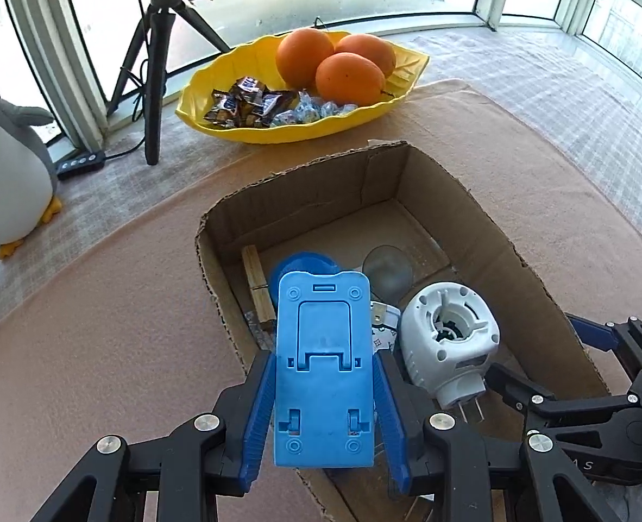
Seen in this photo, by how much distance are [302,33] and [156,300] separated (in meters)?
0.323

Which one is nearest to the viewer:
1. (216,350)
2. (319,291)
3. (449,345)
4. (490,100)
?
(319,291)

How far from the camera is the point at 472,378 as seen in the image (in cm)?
16.7

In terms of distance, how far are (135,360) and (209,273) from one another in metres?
0.102

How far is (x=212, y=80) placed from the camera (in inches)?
13.11

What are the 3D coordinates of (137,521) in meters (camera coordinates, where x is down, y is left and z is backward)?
(0.062, 0.045, -0.053)

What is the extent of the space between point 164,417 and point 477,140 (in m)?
0.403

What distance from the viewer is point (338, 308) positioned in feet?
0.422

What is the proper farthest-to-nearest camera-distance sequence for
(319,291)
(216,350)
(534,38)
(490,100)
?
(534,38) > (490,100) > (216,350) > (319,291)

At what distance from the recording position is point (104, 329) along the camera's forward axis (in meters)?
0.218

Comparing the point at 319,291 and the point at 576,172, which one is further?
the point at 576,172

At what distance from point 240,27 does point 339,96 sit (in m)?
0.222

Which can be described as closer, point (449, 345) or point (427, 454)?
point (427, 454)

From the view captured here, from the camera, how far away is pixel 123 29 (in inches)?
11.04

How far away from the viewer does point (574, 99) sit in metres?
0.454

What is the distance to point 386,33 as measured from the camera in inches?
19.79

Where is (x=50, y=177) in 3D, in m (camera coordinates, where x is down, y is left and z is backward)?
(-0.091, 0.287, -0.262)

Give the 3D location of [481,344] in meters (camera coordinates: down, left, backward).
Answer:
(0.044, -0.086, -0.161)

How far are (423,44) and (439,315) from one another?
53.9 centimetres

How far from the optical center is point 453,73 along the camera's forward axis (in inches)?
17.27

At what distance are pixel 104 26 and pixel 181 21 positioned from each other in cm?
9.8

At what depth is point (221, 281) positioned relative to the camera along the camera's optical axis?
0.647 ft

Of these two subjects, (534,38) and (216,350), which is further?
(534,38)
